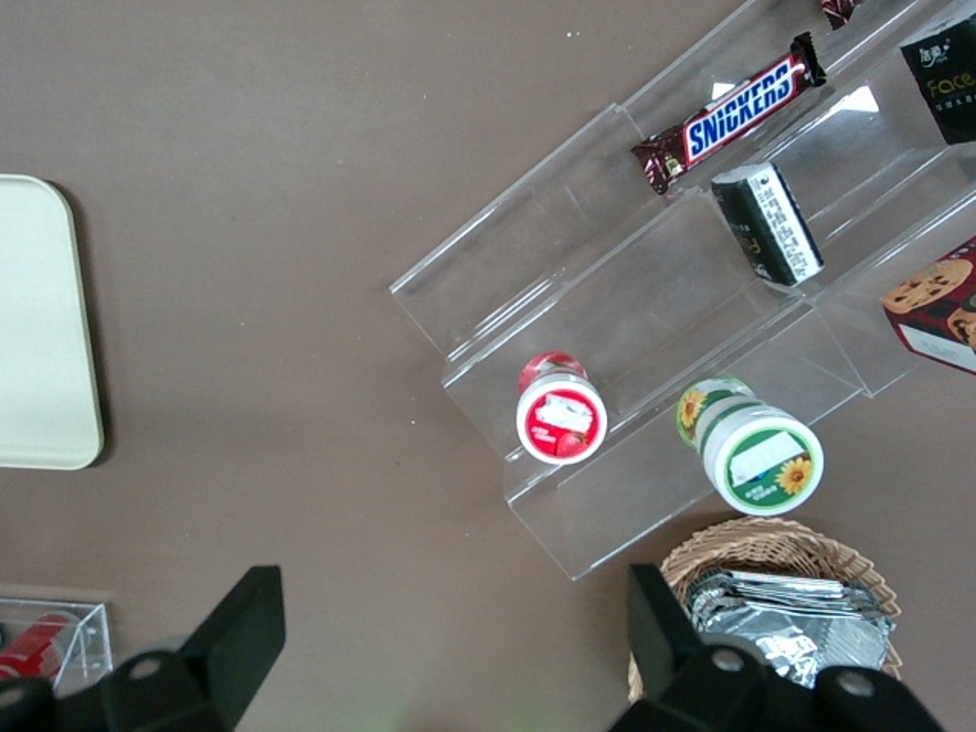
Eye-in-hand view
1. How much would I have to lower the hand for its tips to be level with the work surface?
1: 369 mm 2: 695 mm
1: 369 mm
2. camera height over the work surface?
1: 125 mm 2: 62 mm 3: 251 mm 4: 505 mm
4: 505 mm
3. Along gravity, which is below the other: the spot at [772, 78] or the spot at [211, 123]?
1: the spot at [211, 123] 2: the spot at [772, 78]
1: the spot at [211, 123]
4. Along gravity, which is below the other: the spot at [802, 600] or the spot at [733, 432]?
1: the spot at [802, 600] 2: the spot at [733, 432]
1: the spot at [802, 600]
